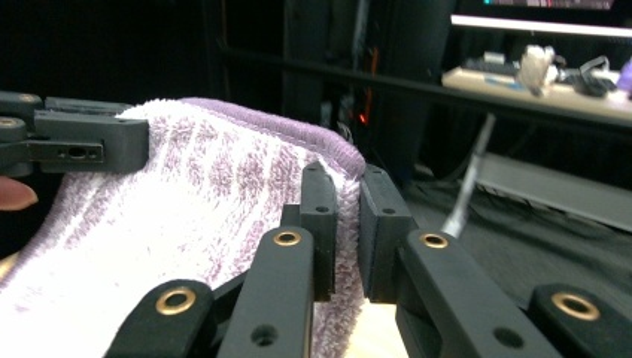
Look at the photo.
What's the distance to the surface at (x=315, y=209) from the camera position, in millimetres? About 80 mm
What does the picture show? Black gripper jaws pinch the edge of a fuzzy white and purple cloth, with another black gripper at the left and a cluttered table in the background.
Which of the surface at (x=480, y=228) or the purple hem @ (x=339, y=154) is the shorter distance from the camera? The purple hem @ (x=339, y=154)
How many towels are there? There is one towel.
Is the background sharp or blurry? Slightly blurry
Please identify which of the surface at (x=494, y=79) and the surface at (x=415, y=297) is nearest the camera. The surface at (x=415, y=297)
